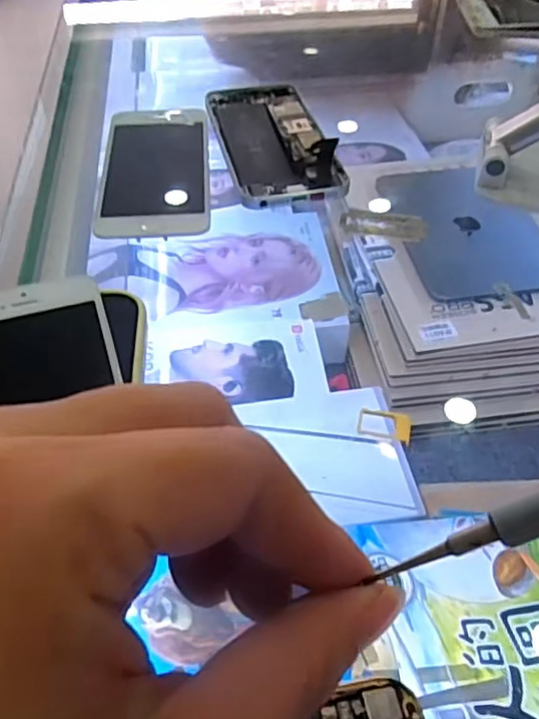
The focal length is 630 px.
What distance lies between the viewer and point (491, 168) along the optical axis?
1.022ft

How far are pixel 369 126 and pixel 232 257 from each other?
0.33 meters

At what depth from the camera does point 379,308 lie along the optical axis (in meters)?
0.57

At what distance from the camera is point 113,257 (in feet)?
2.04

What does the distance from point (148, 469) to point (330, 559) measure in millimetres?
42

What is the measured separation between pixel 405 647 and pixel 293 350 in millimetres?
285

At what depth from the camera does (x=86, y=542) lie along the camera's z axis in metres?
0.08

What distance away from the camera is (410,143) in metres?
0.79

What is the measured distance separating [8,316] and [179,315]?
0.34m

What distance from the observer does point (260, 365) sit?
52.0 cm

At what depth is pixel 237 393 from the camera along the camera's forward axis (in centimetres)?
50.1

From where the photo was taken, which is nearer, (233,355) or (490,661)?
(490,661)

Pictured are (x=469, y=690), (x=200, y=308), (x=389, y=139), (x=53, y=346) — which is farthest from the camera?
(x=389, y=139)

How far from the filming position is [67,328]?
0.772ft

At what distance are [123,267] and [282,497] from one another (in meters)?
0.55

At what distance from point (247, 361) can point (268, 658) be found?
0.42m

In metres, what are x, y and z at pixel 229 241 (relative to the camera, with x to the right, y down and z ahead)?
(-0.041, -0.123, 0.653)

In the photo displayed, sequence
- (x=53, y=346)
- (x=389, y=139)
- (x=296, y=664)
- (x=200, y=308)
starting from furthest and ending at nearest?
(x=389, y=139) → (x=200, y=308) → (x=53, y=346) → (x=296, y=664)

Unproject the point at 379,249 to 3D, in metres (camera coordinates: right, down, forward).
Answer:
(0.104, -0.104, 0.594)

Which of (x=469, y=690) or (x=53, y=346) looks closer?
(x=53, y=346)

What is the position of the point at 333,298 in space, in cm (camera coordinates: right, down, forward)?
(6.1, -5.8, 59.7)

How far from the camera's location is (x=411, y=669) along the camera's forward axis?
0.28 m
